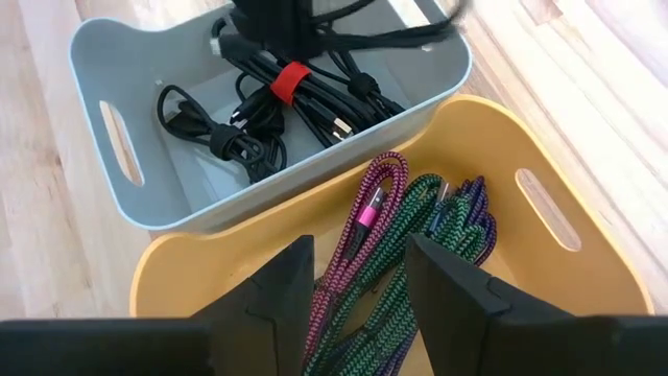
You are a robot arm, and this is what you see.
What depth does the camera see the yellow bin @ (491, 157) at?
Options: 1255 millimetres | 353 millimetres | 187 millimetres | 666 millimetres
187 millimetres
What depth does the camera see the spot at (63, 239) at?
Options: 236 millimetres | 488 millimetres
236 millimetres
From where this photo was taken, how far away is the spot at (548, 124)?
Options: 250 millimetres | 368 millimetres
250 millimetres
